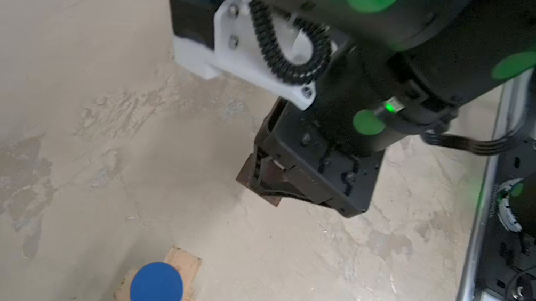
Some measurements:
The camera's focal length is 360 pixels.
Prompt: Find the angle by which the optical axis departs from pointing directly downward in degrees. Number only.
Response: 31

